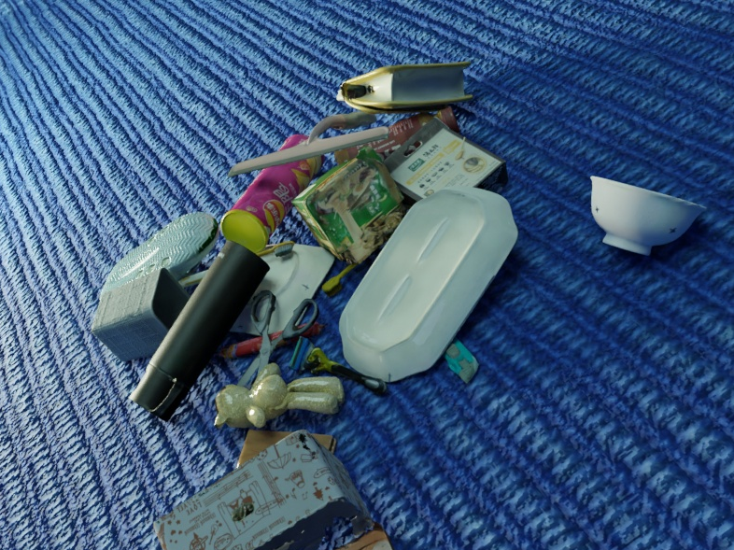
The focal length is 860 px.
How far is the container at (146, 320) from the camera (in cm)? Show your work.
Edges: (165, 268), (111, 351)
Actual size across the view ≈ 14.0 cm
Size in the image = √((165 - 111)² + (351 - 268)²) = 99 px
Depth = focal length · actual size / size in the image = 860 · 14.0 / 99 = 121.6 cm
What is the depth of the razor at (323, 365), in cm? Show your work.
Edges: (295, 343), (384, 393)
Actual size across the view ≈ 12.0 cm
Size in the image = √((384 - 295)² + (393 - 343)²) = 102 px
Depth = focal length · actual size / size in the image = 860 · 12.0 / 102 = 101.2 cm
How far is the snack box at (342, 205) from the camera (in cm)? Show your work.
Edges: (314, 237), (394, 181)
Actual size across the view ≈ 12.8 cm
Size in the image = √((394 - 314)² + (237 - 181)²) = 98 px
Depth = focal length · actual size / size in the image = 860 · 12.8 / 98 = 112.3 cm
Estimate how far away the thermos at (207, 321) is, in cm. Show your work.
Edges: (251, 251), (147, 409)
Actual size across the view ≈ 24.3 cm
Size in the image = √((251 - 147)² + (409 - 251)²) = 189 px
Depth = focal length · actual size / size in the image = 860 · 24.3 / 189 = 110.6 cm
